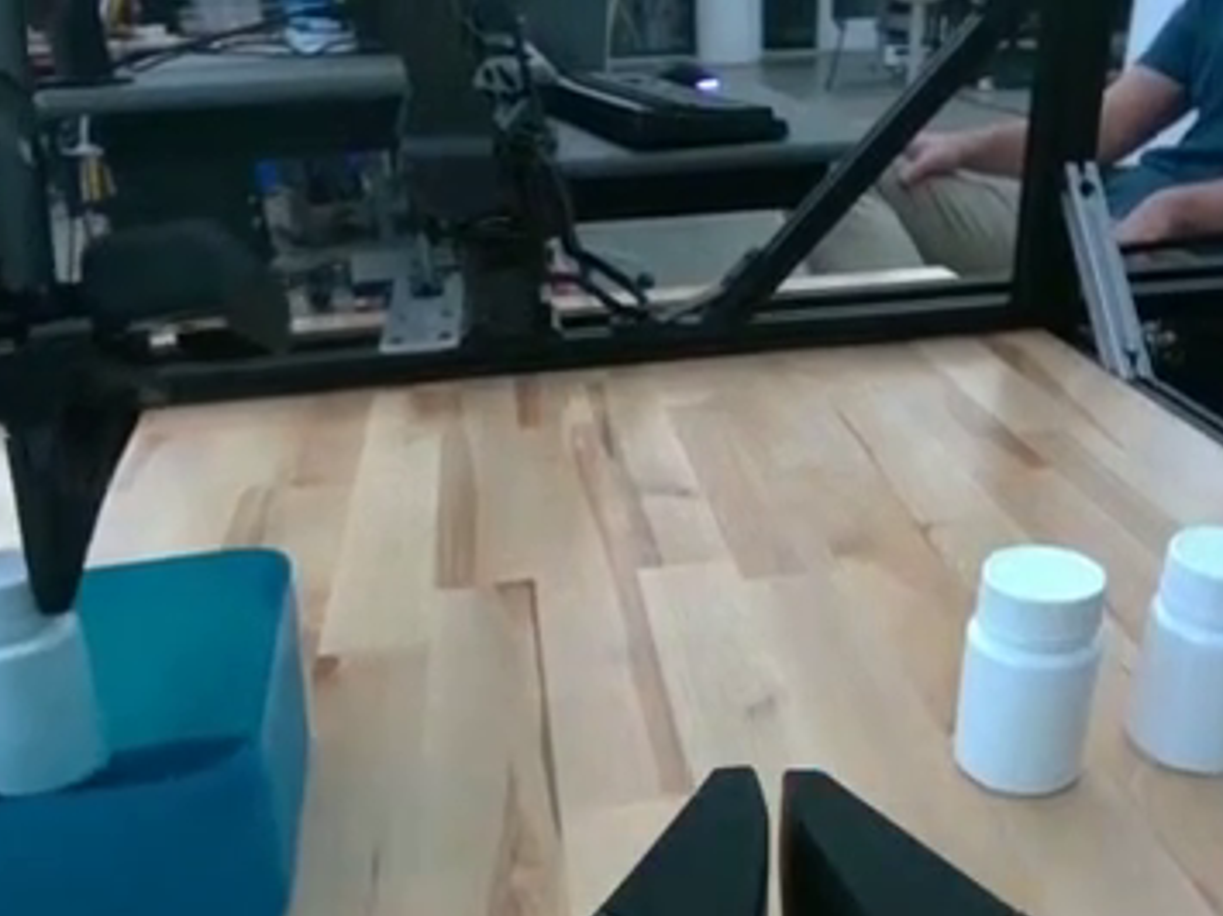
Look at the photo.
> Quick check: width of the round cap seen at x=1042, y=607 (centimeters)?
Approx. 3.4 centimeters.
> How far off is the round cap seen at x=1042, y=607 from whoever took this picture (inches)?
Approx. 12.6 inches.
